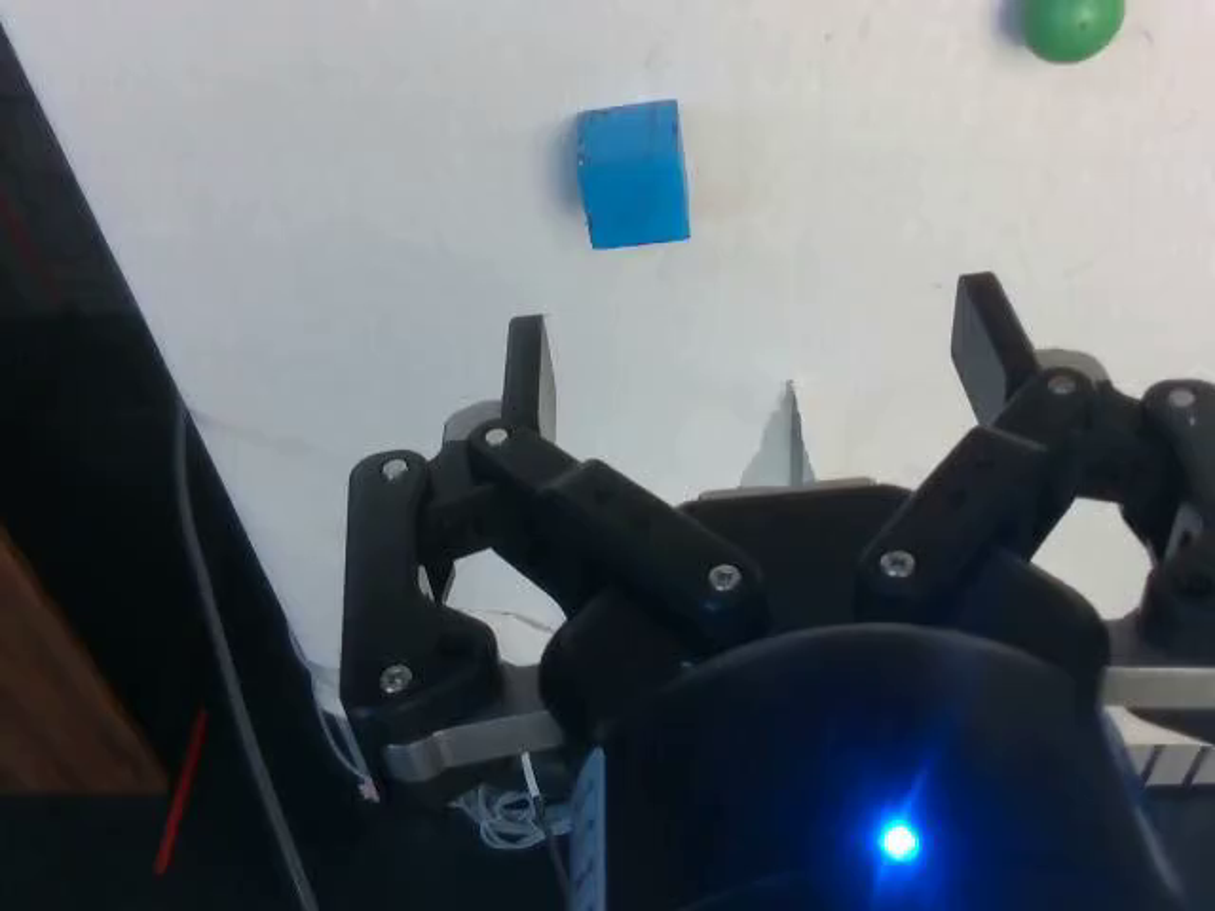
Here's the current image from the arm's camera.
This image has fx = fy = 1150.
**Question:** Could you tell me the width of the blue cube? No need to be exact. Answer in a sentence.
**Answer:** My estimate is 0.05 metres.

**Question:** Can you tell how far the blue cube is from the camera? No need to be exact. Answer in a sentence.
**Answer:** The depth is 0.54 metres.

